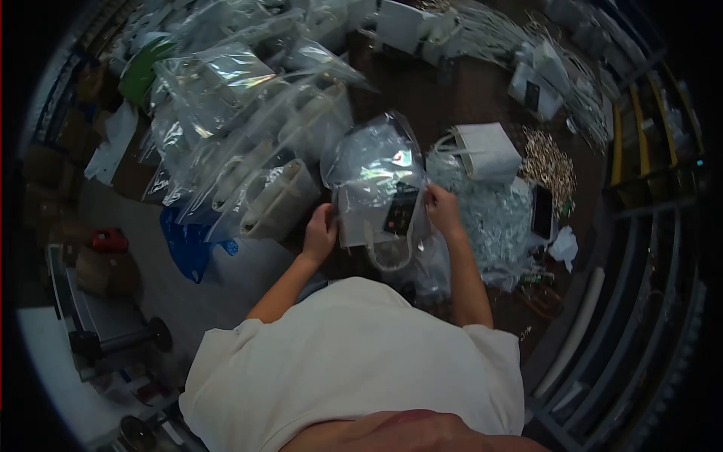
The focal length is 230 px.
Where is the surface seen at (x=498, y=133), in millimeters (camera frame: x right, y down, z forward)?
(361, -246, 493)

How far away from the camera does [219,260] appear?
4.296 feet

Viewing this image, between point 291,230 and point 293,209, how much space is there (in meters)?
0.080

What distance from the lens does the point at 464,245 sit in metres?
0.421

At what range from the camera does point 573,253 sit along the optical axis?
0.524 m

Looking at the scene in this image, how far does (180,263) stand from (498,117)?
179.1 centimetres

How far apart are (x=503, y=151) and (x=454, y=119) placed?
224 millimetres

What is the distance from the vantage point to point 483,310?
1.192 feet

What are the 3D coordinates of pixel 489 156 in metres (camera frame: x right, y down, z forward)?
(0.299, -0.163, 0.457)

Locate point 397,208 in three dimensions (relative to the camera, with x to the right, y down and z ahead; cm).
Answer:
(7.7, -3.8, 48.4)

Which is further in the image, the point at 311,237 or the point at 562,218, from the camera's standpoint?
the point at 562,218

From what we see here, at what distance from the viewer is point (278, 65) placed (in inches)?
18.55

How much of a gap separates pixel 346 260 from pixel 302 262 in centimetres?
16.8

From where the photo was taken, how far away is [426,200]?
50.3 cm

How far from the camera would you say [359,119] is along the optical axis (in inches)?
24.65

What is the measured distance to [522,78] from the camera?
49.7 cm

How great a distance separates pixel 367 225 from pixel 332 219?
0.083m

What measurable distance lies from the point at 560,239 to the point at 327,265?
2.412 feet

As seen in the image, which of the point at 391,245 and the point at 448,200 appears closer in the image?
the point at 448,200

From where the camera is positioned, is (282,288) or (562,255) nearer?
(282,288)

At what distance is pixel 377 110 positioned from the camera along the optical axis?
0.619 metres
